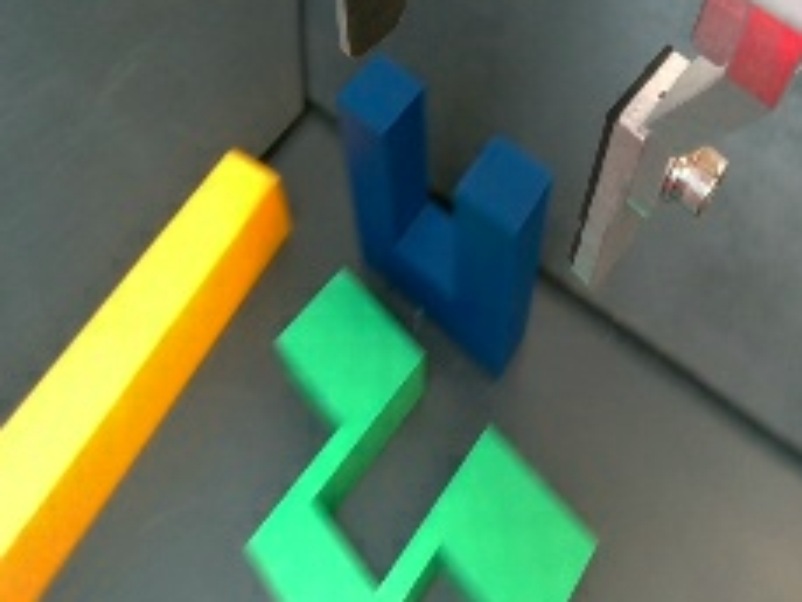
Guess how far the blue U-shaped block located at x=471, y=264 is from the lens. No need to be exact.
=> about 25 centimeters
